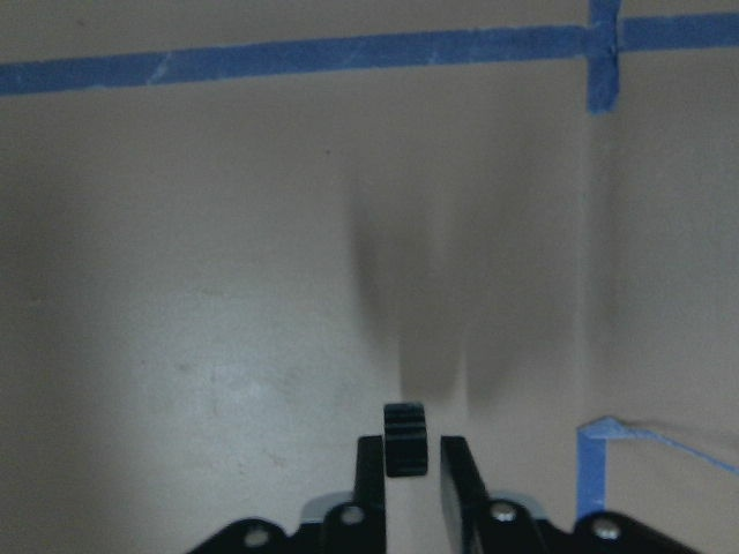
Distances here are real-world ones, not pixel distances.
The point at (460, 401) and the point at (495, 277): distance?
roughly 4.4 centimeters

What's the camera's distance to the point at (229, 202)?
roughly 17.8 centimeters

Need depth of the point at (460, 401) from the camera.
roughly 18.5 centimeters

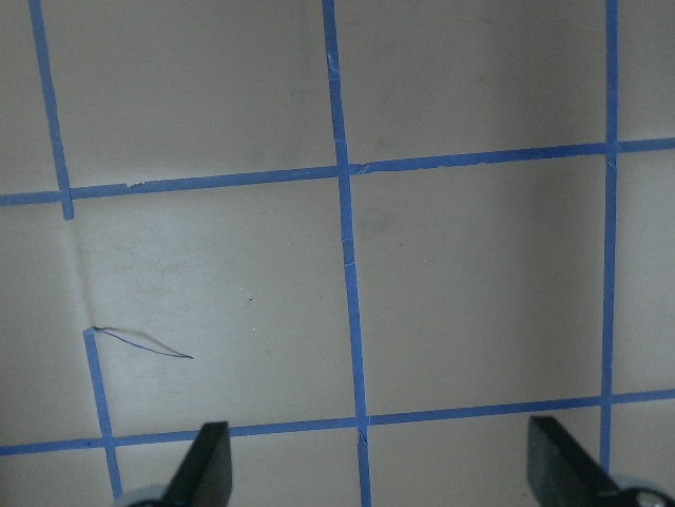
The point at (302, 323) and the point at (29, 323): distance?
roughly 25.1 centimeters

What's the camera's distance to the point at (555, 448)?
roughly 12.6 centimeters

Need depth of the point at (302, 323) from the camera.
roughly 45.6 centimeters

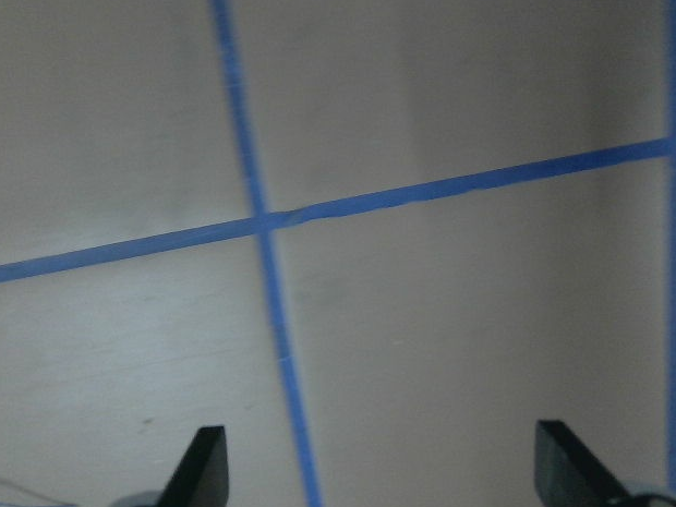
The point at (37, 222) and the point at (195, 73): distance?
roughly 12.4 centimeters

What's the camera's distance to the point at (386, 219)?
roughly 29.2 centimeters

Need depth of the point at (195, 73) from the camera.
roughly 27.2 centimeters

